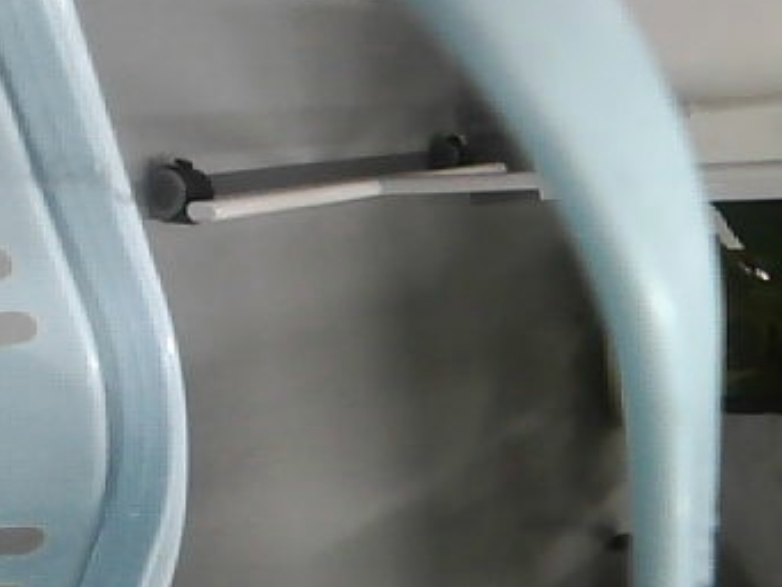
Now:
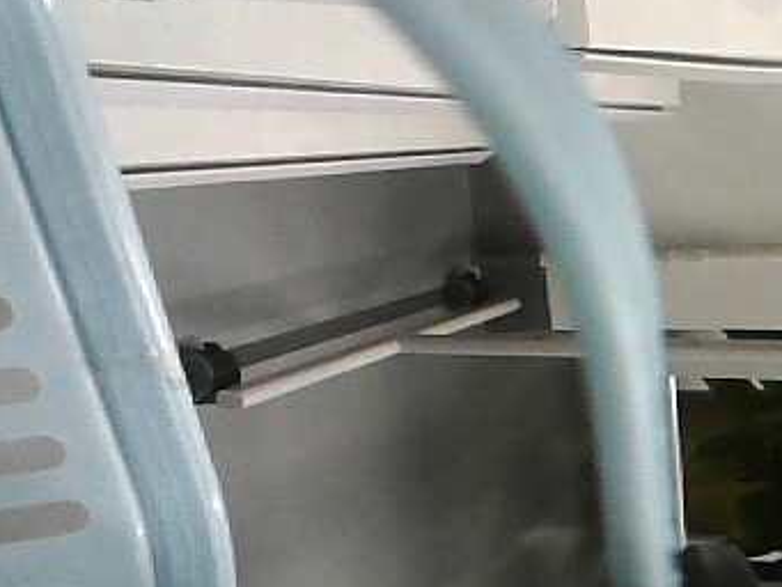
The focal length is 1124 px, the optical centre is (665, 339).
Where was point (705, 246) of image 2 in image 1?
[695, 101]
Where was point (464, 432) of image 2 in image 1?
[450, 302]
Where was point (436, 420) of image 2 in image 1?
[421, 285]
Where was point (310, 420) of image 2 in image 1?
[289, 262]
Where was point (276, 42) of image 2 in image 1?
out of view
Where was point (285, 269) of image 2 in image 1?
[260, 101]
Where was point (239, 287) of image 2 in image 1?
[212, 111]
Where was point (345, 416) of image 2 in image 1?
[325, 263]
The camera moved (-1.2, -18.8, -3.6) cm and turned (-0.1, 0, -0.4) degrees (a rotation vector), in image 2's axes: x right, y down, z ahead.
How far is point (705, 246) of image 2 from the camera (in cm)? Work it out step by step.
Same point in image 1: (695, 101)
Lens distortion: small
With the camera's turn undone = (695, 101) rotated by (0.1, 0, 0.4) degrees = (697, 99)
Parallax in y = 99 - 246 = -147 px
Pixels from centre = 99 - 339 = -240 px
Depth = (focal length × move down - pixels from centre × move ahead) / parallax = (1124 × (-18.8) - (-240) × (-3.6)) / (-147) = (-21131.2 - 864) / (-147) = -21995.2 / (-147) = 149.6 cm
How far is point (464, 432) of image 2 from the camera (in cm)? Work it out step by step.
Same point in image 1: (450, 302)
Lens distortion: small
With the camera's turn undone = (450, 302) rotated by (0.1, 0, 0.4) degrees = (450, 299)
Parallax in y = 299 - 432 = -133 px
Pixels from centre = 299 - 339 = -40 px
Depth = (focal length × move down - pixels from centre × move ahead) / parallax = (1124 × (-18.8) - (-40) × (-3.6)) / (-133) = (-21131.2 - 144) / (-133) = -21275.2 / (-133) = 160.0 cm
